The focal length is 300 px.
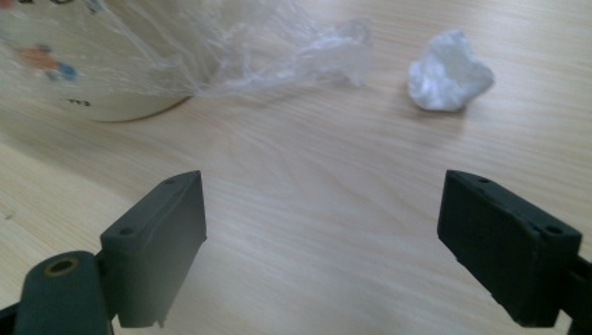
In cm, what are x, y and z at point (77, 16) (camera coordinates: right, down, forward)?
(-10.6, -7.3, 14.6)

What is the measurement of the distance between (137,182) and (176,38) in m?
0.09

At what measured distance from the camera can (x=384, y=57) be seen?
0.815 ft

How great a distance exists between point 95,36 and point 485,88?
0.23m

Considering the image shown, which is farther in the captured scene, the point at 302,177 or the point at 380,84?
the point at 380,84

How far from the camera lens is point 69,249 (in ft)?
0.54

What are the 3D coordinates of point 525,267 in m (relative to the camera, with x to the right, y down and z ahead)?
(0.052, 0.022, 0.067)

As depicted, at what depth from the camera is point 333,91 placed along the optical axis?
0.23m

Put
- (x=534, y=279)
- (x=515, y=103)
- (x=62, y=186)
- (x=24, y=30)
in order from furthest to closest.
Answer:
(x=515, y=103), (x=62, y=186), (x=24, y=30), (x=534, y=279)

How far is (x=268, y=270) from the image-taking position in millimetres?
154

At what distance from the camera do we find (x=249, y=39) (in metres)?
0.22

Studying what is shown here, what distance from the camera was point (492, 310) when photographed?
0.14 metres

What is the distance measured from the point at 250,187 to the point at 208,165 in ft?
0.11

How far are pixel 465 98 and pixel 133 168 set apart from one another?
221 millimetres

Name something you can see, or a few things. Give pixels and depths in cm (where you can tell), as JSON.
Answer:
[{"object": "plastic wrap", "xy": [279, 53]}, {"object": "bowl", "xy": [90, 77], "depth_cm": 17.6}]

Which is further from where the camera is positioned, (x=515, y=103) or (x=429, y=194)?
(x=515, y=103)

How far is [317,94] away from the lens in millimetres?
225

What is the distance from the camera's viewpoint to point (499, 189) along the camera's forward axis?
0.272 feet
